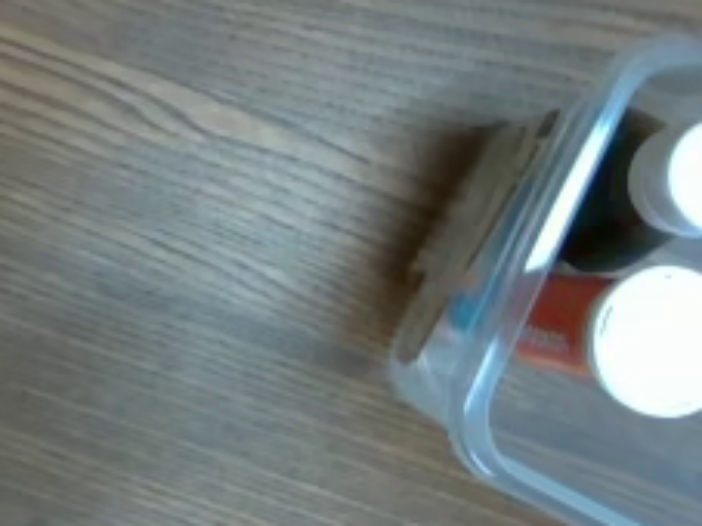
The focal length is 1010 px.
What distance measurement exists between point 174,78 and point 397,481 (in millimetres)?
166

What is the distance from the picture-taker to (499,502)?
0.390m

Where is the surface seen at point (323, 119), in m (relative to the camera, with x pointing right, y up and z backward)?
(-0.011, 0.052, -0.368)

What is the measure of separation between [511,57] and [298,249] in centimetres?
10.6

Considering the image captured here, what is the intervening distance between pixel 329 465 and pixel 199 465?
0.047 m

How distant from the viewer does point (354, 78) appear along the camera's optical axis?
14.61 inches

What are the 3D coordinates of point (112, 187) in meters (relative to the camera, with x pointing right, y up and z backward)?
(-0.084, 0.027, -0.347)

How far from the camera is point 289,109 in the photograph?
365 millimetres

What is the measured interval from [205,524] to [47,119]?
0.155 metres

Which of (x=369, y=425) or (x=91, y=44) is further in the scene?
(x=369, y=425)

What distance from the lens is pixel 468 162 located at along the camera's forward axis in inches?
15.13

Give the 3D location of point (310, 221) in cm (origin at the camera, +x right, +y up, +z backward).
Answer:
(-1.6, 1.5, -36.8)

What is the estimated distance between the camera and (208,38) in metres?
0.356

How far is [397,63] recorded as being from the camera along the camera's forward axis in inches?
14.79

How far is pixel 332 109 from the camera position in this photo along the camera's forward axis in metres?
0.369

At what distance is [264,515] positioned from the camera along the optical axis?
36.5 cm

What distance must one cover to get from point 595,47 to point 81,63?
0.189 metres

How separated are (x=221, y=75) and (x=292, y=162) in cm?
4.0

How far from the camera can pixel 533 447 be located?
393mm
